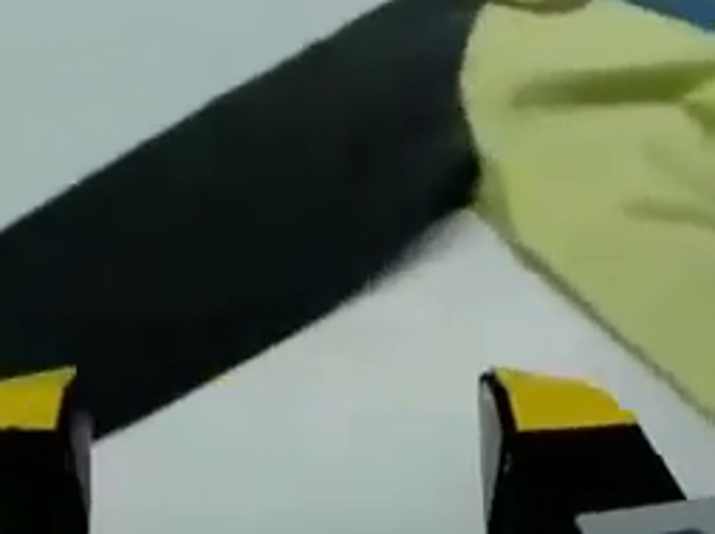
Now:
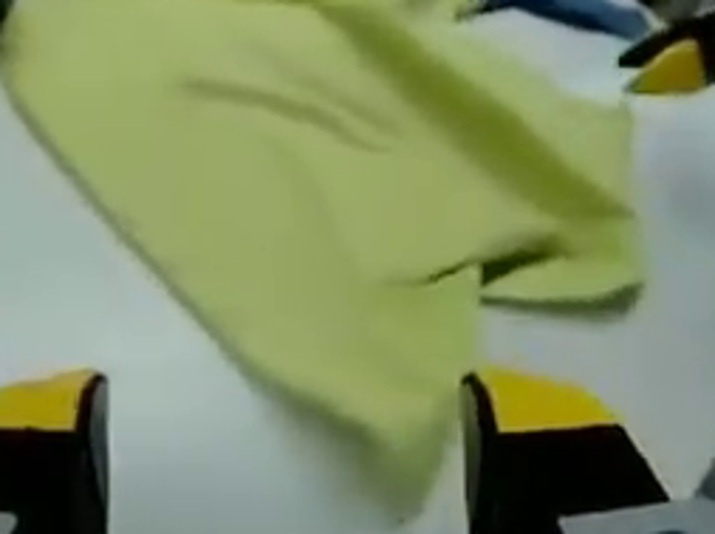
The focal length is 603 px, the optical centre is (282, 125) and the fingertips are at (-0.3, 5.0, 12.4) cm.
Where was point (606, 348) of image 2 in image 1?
out of view
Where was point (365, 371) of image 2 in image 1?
out of view
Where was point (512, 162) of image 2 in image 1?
out of view
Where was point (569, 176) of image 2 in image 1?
out of view
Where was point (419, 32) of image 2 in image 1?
out of view
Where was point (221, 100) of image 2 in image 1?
[658, 220]
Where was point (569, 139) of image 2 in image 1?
out of view
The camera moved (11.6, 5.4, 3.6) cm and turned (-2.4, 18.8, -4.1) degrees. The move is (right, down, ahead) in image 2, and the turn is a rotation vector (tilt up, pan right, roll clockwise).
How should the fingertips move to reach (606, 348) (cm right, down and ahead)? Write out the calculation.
Same point in image 1: out of view, so can't triangulate
Depth: about 20.8 cm
Right of the camera: about 13.2 cm
Down from the camera: about 9.2 cm
Offset = (right, down, depth) - fingertips = (13.2, 9.2, 20.8) - (-0.3, 5.0, 12.4) = (13.5, 4.2, 8.4) cm
Would closing now pinch that exact spot? no
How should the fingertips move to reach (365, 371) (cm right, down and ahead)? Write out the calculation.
Same point in image 1: out of view, so can't triangulate
Depth: about 17.3 cm
Right of the camera: about 2.6 cm
Down from the camera: about 7.6 cm
Offset = (right, down, depth) - fingertips = (2.6, 7.6, 17.3) - (-0.3, 5.0, 12.4) = (2.9, 2.6, 4.9) cm
Would closing now pinch that exact spot? no
